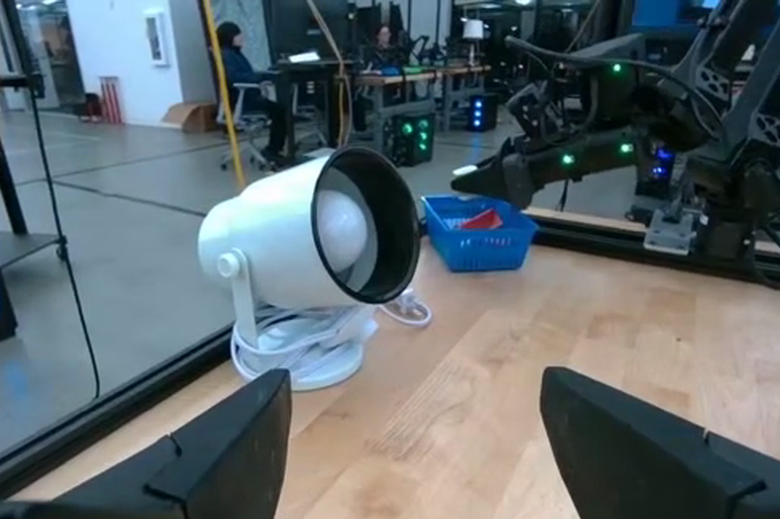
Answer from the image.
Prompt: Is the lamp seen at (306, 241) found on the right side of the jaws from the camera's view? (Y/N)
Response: N

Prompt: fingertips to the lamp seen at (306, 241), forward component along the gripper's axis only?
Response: ~8.5 in

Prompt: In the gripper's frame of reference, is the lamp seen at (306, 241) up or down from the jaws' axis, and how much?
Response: down by 0.9 in

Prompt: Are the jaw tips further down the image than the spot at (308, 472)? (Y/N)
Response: N

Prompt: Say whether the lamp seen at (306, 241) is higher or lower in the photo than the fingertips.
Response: higher

